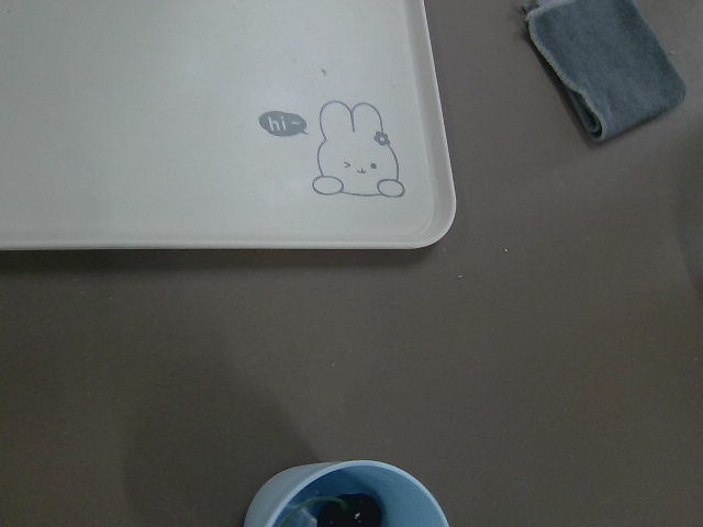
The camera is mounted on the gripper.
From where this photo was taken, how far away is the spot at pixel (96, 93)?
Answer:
~270 mm
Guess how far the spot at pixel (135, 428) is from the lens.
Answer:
~239 mm
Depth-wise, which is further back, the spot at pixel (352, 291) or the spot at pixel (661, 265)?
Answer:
The spot at pixel (661, 265)
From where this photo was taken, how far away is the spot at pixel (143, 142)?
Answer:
~273 mm
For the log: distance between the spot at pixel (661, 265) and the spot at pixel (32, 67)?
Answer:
~432 mm
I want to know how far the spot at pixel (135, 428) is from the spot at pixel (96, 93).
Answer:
~174 mm
